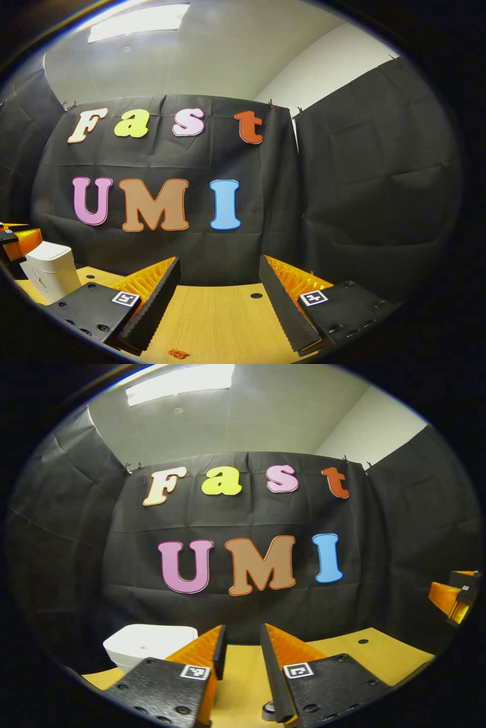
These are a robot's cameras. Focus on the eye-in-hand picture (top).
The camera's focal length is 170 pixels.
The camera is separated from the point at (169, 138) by 0.854 metres.
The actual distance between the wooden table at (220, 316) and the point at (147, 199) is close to 0.677 metres.
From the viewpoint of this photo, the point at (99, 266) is 0.529 metres away.
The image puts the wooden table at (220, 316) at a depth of 0.404 metres.
